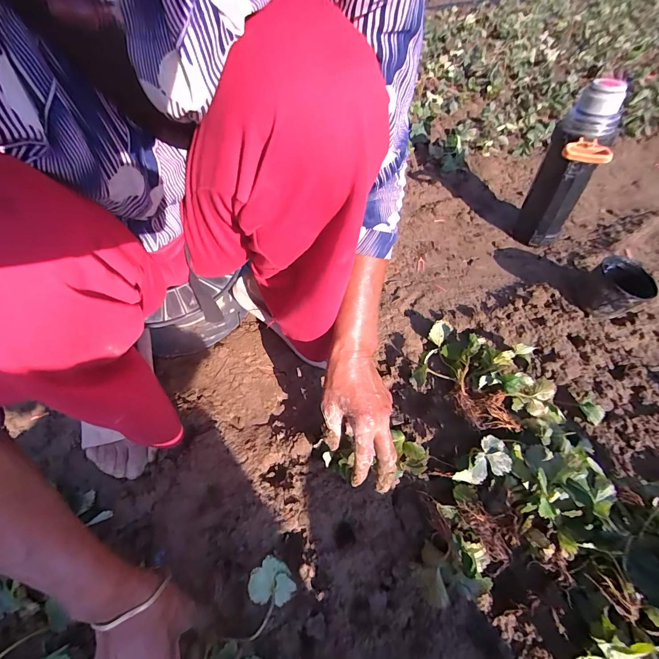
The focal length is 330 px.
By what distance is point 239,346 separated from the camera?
565mm

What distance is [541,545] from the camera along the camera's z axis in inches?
14.27

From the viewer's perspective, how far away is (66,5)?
0.442 feet

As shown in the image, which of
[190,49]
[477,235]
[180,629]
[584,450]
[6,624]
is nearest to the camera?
[190,49]

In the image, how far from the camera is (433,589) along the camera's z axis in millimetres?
338

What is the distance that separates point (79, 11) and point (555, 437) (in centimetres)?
56.1

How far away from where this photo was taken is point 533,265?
2.228 ft

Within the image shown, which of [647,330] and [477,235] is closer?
[647,330]

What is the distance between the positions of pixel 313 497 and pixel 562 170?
67.6 centimetres

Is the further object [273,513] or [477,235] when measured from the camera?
[477,235]

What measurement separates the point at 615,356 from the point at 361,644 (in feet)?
1.856

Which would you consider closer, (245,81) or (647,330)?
(245,81)

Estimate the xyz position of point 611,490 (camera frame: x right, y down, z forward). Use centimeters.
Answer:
(31.5, 18.0, 37.4)

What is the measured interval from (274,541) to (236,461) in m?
0.109

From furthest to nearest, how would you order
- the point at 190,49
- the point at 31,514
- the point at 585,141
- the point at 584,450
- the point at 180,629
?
the point at 585,141 → the point at 584,450 → the point at 180,629 → the point at 31,514 → the point at 190,49

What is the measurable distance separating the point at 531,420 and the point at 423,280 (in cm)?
31.4

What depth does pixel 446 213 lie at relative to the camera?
77.9cm

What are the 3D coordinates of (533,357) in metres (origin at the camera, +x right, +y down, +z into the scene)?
(0.327, 0.045, 0.537)

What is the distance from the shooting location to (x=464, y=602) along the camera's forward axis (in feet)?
1.235

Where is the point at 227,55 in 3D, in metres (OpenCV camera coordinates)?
(-0.056, -0.150, 0.183)

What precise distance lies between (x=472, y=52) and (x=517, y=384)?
1283 millimetres

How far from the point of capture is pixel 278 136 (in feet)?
0.621

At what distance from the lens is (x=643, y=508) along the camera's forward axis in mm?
388
